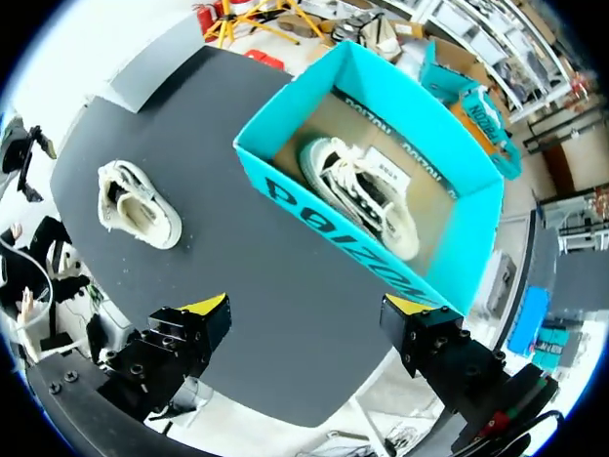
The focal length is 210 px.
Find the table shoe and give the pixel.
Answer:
(138, 203)

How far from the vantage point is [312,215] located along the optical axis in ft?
0.87

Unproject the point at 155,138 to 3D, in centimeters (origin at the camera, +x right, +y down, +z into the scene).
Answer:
(-33.5, -20.1, 34.0)

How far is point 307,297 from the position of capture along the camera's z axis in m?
0.35

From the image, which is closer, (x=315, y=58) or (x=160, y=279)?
(x=160, y=279)

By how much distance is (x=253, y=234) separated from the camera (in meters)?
0.35

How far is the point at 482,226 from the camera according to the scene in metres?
0.28

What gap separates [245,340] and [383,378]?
0.92 m

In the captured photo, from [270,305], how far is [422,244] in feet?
1.05

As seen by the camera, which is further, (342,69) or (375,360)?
(375,360)

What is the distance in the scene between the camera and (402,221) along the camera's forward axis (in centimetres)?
33.4

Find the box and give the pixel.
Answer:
(287, 190)

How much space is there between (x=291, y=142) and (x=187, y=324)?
1.184 ft

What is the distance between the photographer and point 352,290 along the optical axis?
36.0cm

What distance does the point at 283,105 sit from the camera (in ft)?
0.81

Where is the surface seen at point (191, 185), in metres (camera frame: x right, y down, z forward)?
(-0.213, -0.082, 0.343)

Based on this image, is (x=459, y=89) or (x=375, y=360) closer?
(x=375, y=360)

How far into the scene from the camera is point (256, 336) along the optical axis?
1.092 feet

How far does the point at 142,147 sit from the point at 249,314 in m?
0.43
